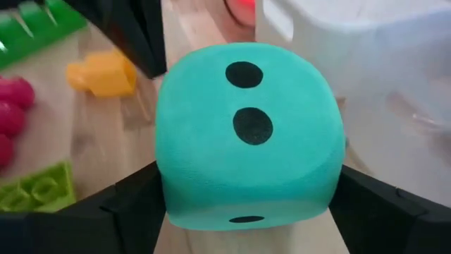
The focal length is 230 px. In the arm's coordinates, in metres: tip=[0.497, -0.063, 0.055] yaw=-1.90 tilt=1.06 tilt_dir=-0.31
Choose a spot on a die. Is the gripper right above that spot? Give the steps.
Die: pixel (242, 134)
Going straight down, the gripper lands at: (248, 166)
Error right in the image ≈ -0.004 m
Error up in the image ≈ -0.007 m (measured in the arm's xy plane; from this camera angle, the point appears above the landing spot)
Image right, in the arm's axes = (cos(yaw), sin(yaw)) = (cos(-1.90), sin(-1.90)) = (-0.323, -0.946)
Image up, in the arm's axes = (-sin(yaw), cos(yaw)) = (0.946, -0.323)
Move = error right × image right + error up × image up = -0.004 × (-0.323, -0.946) + (-0.007) × (0.946, -0.323) = (-0.005, 0.006) m
New position = tip + move = (0.497, -0.063) + (-0.005, 0.006) = (0.492, -0.057) m
Distance to move = √((-0.005)² + 0.006²) = 0.008 m
Lined up (within 0.02 m)? 0.008 < 0.02, so yes
